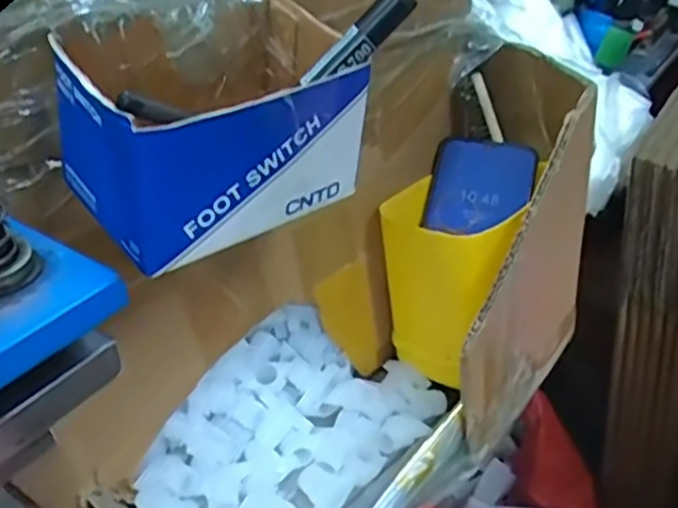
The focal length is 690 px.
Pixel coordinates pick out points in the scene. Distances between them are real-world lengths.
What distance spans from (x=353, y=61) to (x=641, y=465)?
33.55 inches

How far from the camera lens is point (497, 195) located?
1.665ft

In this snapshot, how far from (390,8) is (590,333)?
107.4cm

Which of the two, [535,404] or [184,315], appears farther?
[535,404]

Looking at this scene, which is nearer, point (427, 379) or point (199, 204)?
point (199, 204)

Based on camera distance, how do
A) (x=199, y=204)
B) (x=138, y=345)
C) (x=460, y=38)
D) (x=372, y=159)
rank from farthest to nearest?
1. (x=460, y=38)
2. (x=372, y=159)
3. (x=138, y=345)
4. (x=199, y=204)

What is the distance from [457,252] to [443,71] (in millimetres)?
161

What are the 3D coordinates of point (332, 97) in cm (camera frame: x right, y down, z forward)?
(-0.3, -6.9, 30.2)

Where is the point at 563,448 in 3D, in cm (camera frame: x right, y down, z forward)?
(30.5, 26.4, 92.3)

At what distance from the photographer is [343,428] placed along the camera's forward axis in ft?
1.53

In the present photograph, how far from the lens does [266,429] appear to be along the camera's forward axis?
0.46 m

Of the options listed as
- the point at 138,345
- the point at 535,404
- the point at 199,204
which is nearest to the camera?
the point at 199,204

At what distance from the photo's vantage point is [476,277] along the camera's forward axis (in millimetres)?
447

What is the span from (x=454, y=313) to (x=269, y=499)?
17.1 cm

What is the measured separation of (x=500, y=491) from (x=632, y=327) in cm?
31.4

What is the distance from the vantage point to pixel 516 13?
0.96 m

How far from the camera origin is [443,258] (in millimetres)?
452

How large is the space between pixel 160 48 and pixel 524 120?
12.81 inches

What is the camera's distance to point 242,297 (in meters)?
0.43

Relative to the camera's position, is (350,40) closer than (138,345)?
Yes

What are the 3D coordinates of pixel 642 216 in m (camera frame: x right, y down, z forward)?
(0.313, -0.038, 0.700)

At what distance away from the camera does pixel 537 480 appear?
3.042 ft

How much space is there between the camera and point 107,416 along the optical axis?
16.20 inches
